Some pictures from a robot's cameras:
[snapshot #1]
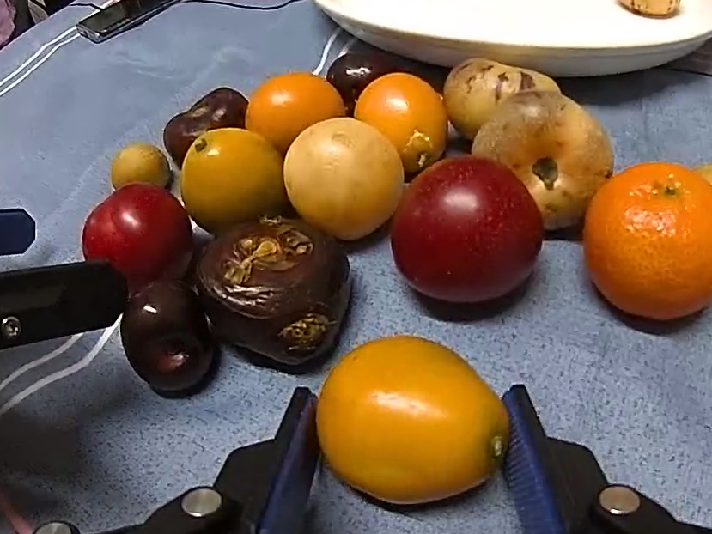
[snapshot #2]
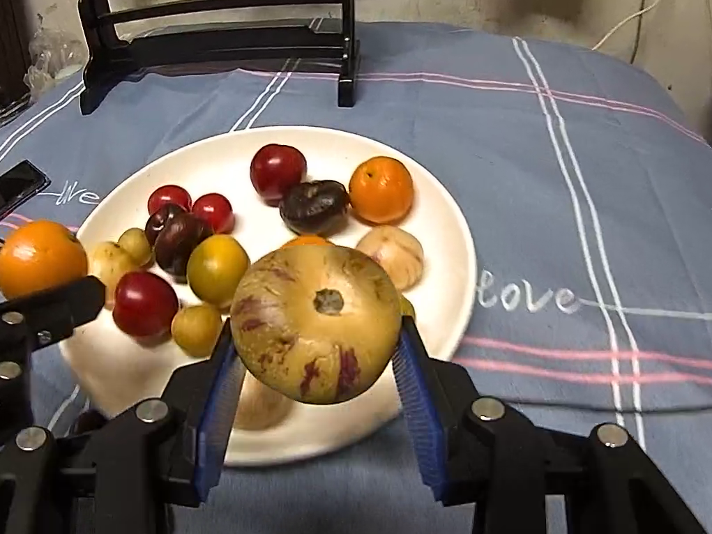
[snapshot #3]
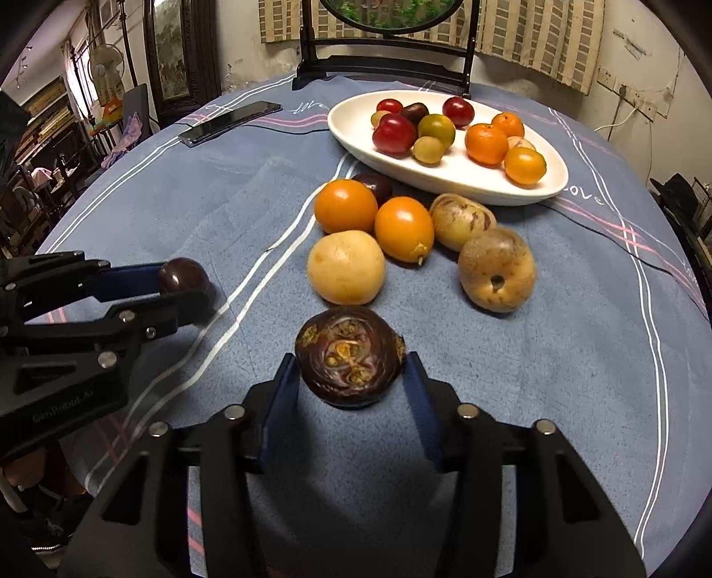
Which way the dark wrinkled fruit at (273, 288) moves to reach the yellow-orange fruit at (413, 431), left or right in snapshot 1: right.
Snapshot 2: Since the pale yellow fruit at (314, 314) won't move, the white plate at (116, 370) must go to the right in the image to meet it.
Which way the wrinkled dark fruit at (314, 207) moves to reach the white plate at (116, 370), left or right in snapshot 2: left.
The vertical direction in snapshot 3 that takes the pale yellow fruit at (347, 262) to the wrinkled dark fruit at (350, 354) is down.
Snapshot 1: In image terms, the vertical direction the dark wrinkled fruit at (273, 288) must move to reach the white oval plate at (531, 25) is up.
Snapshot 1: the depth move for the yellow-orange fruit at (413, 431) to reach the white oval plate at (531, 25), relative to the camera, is farther
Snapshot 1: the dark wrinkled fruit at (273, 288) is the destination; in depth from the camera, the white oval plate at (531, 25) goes closer
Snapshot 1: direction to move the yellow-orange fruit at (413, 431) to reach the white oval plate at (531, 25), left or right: right
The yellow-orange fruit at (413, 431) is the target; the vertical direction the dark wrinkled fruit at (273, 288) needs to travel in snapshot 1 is down.
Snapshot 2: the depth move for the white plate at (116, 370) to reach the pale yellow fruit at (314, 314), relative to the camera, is closer
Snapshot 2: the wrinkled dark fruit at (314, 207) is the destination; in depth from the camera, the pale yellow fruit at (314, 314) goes farther
